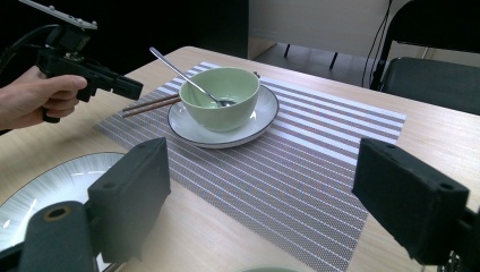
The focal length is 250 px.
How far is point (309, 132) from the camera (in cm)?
38.4
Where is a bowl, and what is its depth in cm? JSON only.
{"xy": [230, 82], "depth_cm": 42.0}
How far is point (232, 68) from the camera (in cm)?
41.1
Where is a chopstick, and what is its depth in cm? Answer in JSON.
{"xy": [170, 99], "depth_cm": 42.6}
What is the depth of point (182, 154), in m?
0.372
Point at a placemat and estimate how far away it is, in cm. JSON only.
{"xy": [277, 179], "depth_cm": 32.1}
